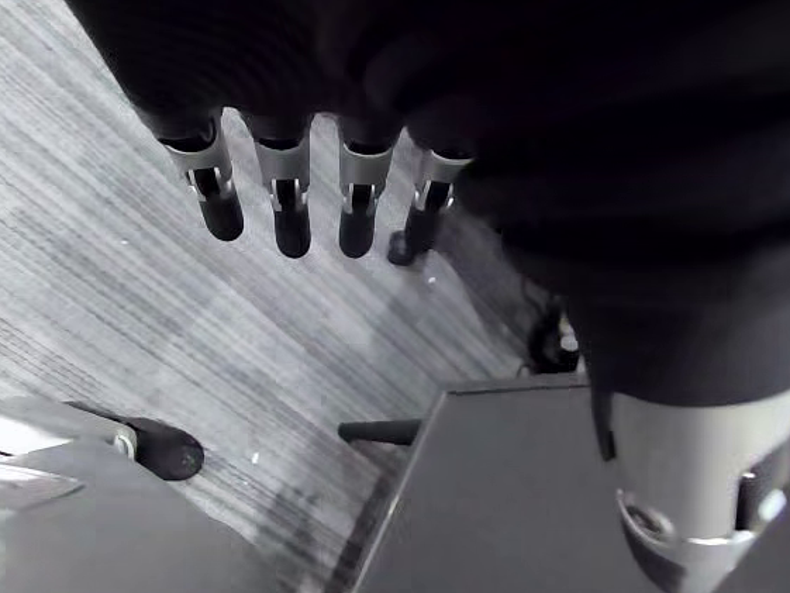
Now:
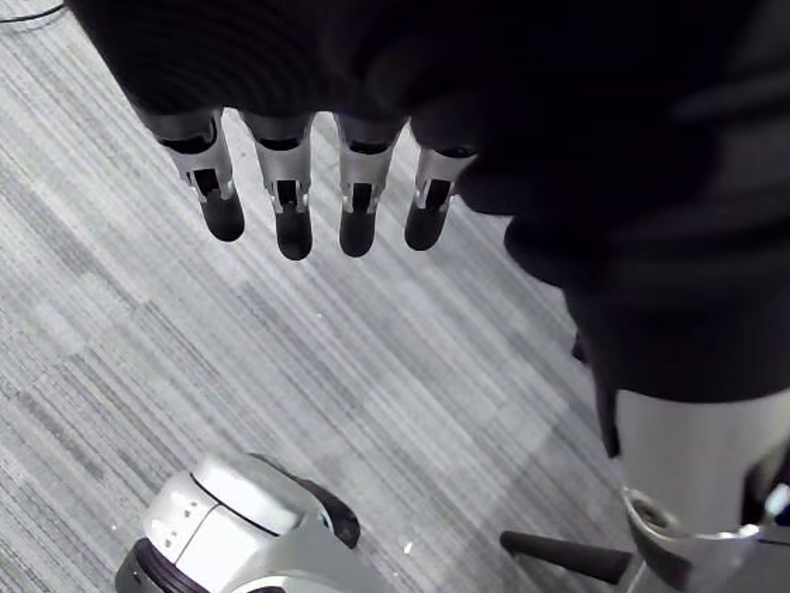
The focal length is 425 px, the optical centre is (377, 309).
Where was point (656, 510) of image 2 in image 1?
on the gripper
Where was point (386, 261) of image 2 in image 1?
hidden
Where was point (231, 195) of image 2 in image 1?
on the gripper
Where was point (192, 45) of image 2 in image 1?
on the gripper
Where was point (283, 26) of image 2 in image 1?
on the gripper
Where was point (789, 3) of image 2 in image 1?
on the gripper
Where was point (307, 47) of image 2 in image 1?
on the gripper
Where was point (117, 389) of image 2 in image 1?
out of view
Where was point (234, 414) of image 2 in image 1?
[35, 364]
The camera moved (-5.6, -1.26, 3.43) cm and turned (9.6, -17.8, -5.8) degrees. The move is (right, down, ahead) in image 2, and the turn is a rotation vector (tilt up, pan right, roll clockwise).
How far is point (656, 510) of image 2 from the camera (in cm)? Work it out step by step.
Same point in image 1: it moves with the camera, so can't triangulate
Estimated depth ≈ 7.9 cm
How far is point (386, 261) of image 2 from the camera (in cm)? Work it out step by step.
Same point in image 1: hidden, so can't triangulate
Estimated depth ≈ 67.4 cm
